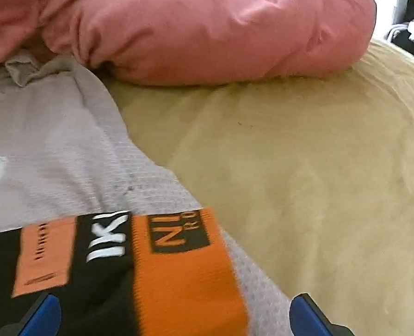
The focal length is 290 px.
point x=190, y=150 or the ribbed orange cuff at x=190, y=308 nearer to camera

The ribbed orange cuff at x=190, y=308.

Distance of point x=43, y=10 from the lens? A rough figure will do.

28 centimetres.

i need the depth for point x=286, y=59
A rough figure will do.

30 centimetres.

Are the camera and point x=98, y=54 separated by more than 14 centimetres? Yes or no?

Yes.

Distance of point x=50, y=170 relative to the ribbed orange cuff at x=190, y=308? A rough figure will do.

15 centimetres.

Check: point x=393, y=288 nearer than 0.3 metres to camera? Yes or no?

Yes.

